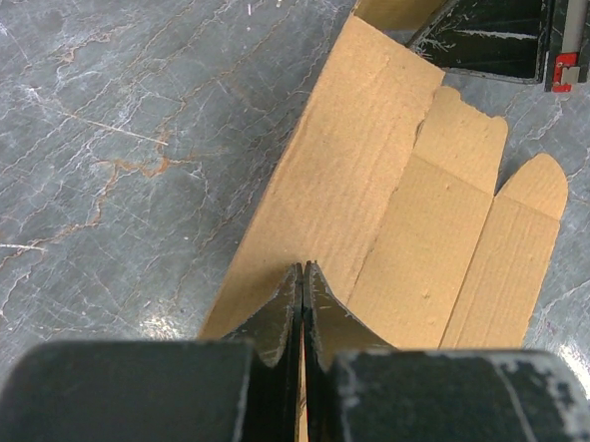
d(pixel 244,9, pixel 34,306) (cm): 21.6
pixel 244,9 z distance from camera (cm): 25.1
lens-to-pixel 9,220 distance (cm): 21.9
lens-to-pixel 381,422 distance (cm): 3.0
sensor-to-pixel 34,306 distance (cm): 21.7
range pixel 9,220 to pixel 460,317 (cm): 27.4
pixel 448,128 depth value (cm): 25.5
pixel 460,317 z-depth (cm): 24.9
